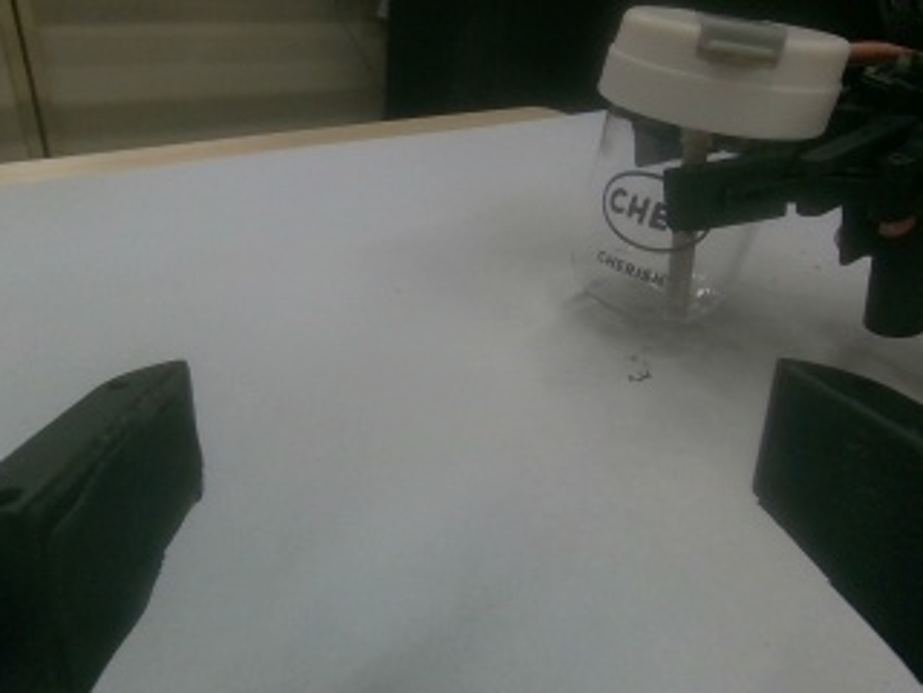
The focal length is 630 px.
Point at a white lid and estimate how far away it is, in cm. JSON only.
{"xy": [722, 76], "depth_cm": 21.0}
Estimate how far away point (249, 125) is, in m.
1.640
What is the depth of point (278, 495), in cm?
18.9
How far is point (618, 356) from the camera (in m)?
0.272
